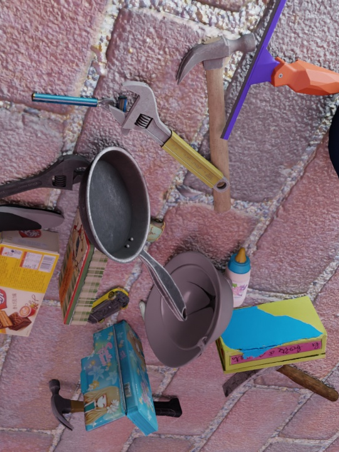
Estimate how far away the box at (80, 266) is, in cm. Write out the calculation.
Edge pixels: (77, 208), (82, 324)
True size across the view ≈ 20.9 cm
Apparent size = √((82 − 77)² + (324 − 208)²) = 116 px
Focal length ≈ 580 px
Distance from the camera = focal length × true size / apparent size = 580 × 20.9 / 116 = 104.5 cm
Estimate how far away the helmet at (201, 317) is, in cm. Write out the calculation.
Edge pixels: (185, 251), (185, 364)
True size across the view ≈ 22.3 cm
Apparent size = 364 − 251 = 113 px
Distance from the camera = focal length × true size / apparent size = 580 × 22.3 / 113 = 114.5 cm
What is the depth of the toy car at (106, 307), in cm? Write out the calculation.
Edge pixels: (88, 317), (128, 294)
True size across the view ≈ 9.5 cm
Apparent size = √((128 − 88)² + (317 − 294)²) = 46 px
Distance from the camera = focal length × true size / apparent size = 580 × 9.5 / 46 = 119.8 cm
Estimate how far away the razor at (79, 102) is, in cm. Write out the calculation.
Edge pixels: (33, 93), (127, 104)
True size across the view ≈ 14.6 cm
Apparent size = √((127 − 33)² + (104 − 93)²) = 95 px
Distance from the camera = focal length × true size / apparent size = 580 × 14.6 / 95 = 89.1 cm
